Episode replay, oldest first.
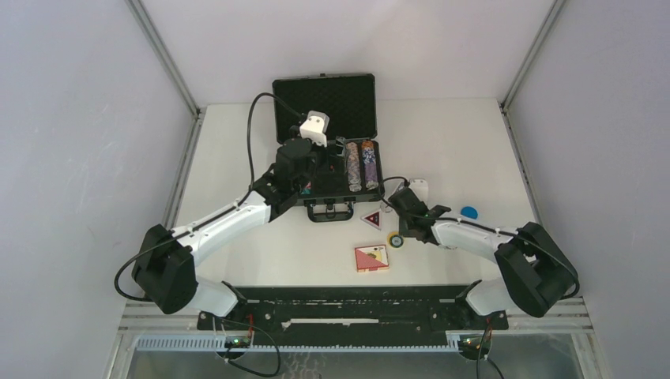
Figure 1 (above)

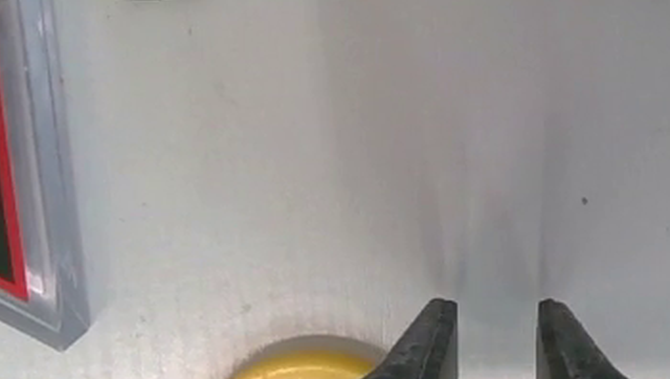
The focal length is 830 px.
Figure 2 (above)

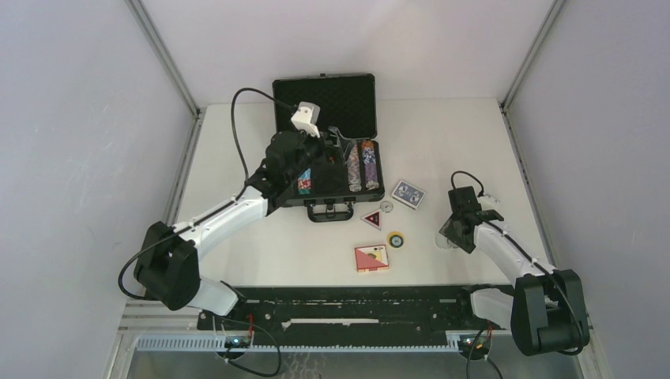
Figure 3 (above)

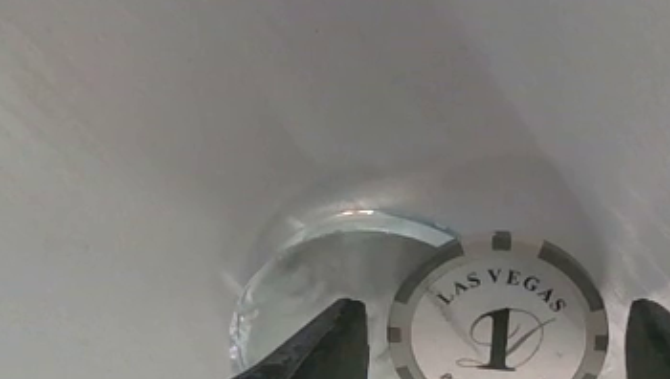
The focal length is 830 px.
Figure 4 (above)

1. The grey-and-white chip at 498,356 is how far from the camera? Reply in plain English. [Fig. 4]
The grey-and-white chip at 498,356 appears at a camera distance of 0.145 m.
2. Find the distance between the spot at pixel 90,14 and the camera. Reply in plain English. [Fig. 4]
The distance from the camera to the spot at pixel 90,14 is 0.156 m.
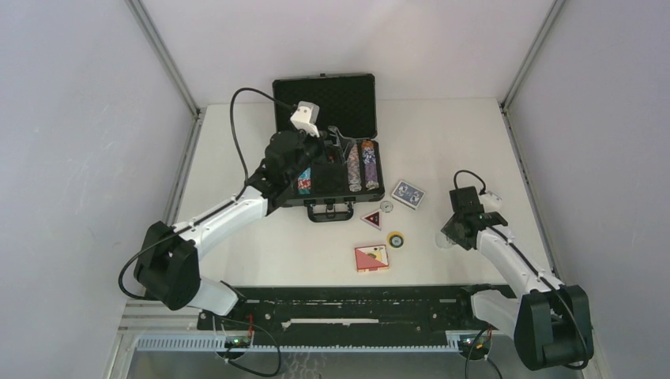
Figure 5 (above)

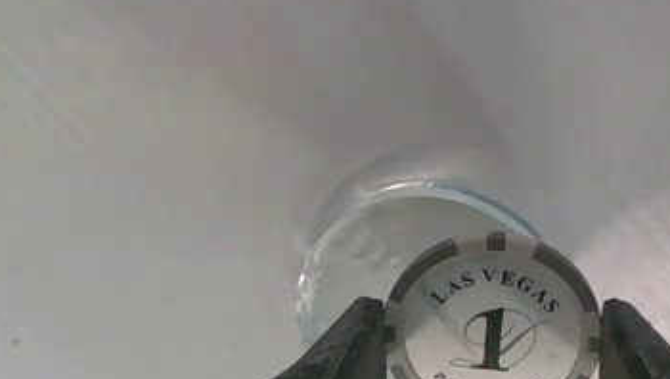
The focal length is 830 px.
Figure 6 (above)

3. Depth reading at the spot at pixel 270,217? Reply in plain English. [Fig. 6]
The depth of the spot at pixel 270,217 is 0.186 m.
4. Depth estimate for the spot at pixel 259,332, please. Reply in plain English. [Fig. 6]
In camera coordinates, the spot at pixel 259,332 has a depth of 0.196 m.
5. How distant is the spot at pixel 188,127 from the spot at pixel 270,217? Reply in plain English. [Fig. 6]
The spot at pixel 270,217 and the spot at pixel 188,127 are 0.025 m apart.
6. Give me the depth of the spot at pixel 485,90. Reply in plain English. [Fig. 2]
From the lens, the spot at pixel 485,90 is about 0.146 m away.
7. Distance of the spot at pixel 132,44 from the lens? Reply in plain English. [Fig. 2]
The range from the camera to the spot at pixel 132,44 is 0.155 m.
